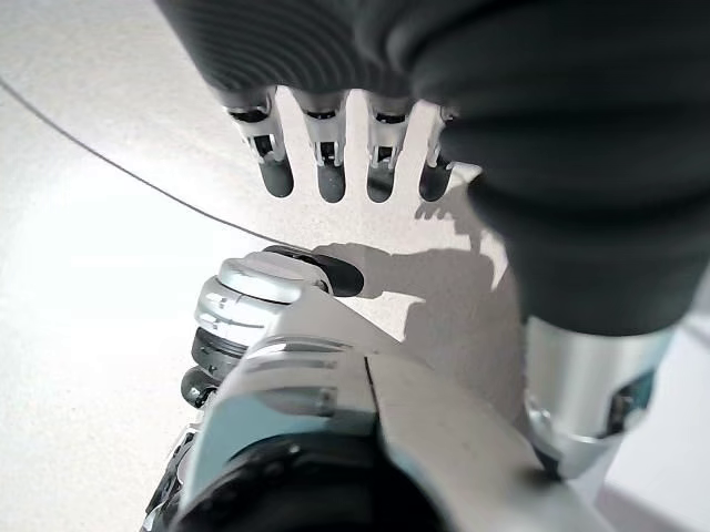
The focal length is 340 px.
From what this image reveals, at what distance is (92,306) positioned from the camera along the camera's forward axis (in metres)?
0.579

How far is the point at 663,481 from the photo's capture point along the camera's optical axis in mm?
431

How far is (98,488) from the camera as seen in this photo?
617 mm

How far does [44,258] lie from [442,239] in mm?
689

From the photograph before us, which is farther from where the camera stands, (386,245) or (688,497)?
(386,245)

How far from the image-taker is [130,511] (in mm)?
623

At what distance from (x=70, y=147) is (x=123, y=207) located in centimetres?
11.8

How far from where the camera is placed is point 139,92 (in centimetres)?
53.4

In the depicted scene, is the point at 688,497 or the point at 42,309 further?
the point at 42,309

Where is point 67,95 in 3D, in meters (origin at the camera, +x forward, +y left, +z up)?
(0.529, 0.434, 0.303)

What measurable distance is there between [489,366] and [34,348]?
83.2cm

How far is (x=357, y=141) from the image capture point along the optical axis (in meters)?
0.641

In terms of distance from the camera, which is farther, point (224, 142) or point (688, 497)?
point (224, 142)

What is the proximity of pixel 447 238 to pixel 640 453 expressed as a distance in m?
0.434

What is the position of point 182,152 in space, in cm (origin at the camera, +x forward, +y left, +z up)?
(55.2, 26.8, 22.6)

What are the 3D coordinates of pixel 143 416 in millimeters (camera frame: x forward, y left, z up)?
(606, 363, -216)

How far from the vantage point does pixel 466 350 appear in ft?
2.283

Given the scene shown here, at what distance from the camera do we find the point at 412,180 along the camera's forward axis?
0.657m

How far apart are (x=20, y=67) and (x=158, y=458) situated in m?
0.663

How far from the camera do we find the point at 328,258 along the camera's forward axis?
639 millimetres

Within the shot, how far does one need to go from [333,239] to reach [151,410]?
445 mm
